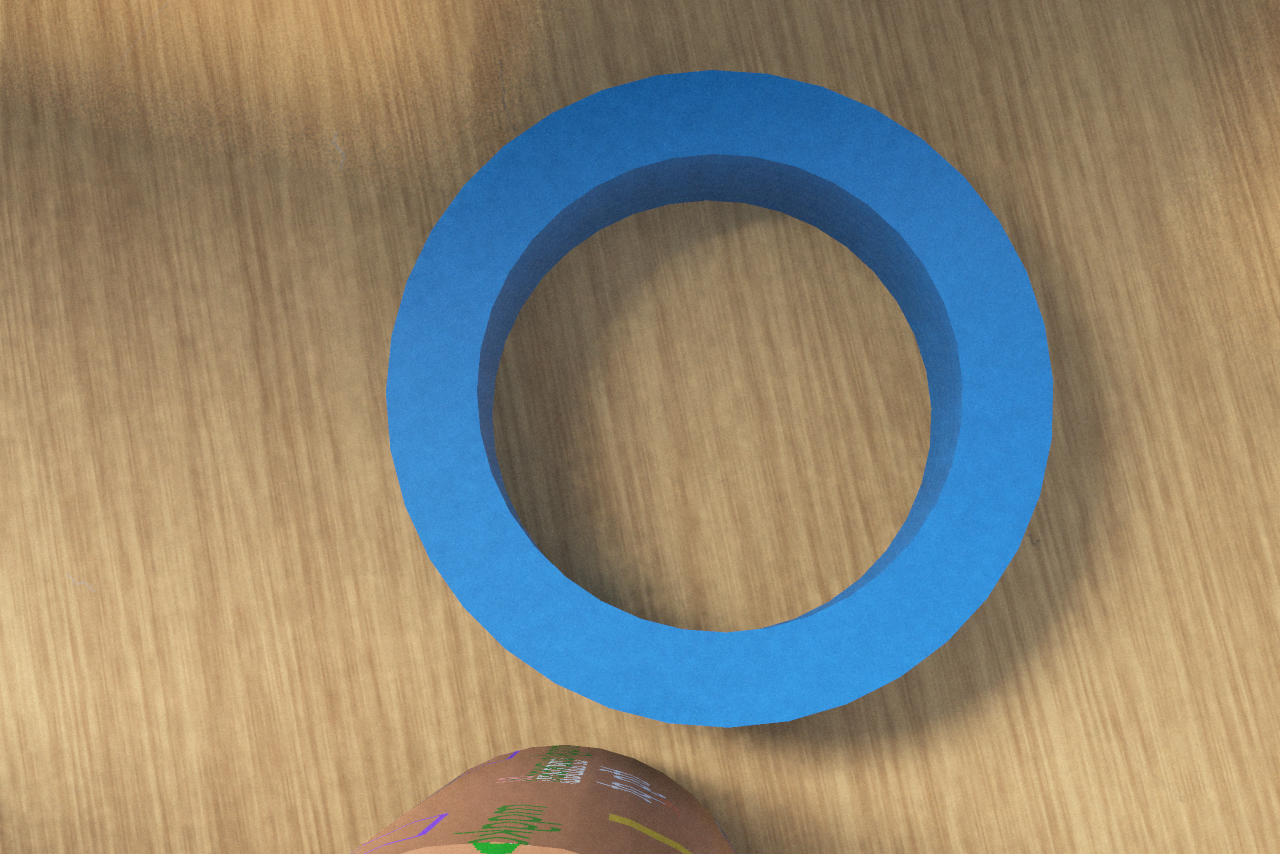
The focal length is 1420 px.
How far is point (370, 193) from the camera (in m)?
0.252
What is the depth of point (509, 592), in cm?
21.7
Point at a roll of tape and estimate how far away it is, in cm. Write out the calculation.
Location: (813, 183)
Endpoints: (486, 163), (954, 632)
Apparent size = √((954 − 486)² + (632 − 163)²) = 663 px
True size ≈ 10.4 cm
Distance = focal length × true size ÷ apparent size = 1420 × 10.4 ÷ 663 = 22.3 cm
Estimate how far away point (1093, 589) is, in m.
0.241
